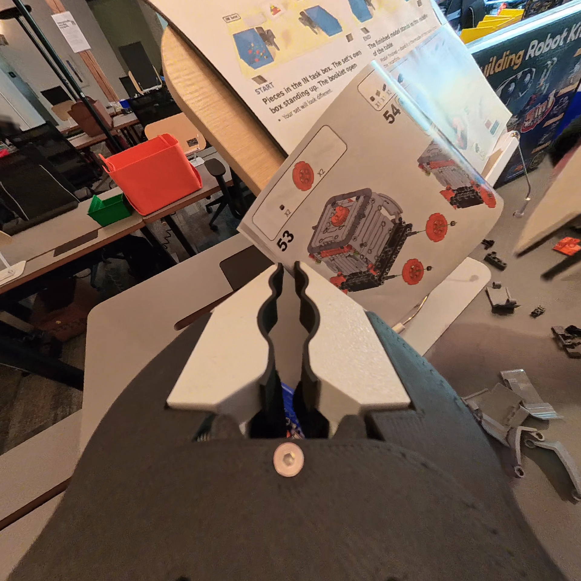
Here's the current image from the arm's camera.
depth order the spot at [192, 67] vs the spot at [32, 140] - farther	the spot at [32, 140]
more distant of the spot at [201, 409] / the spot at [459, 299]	the spot at [459, 299]
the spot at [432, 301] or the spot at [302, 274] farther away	the spot at [432, 301]
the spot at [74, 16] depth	468 centimetres
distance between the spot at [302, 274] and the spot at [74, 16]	809 centimetres
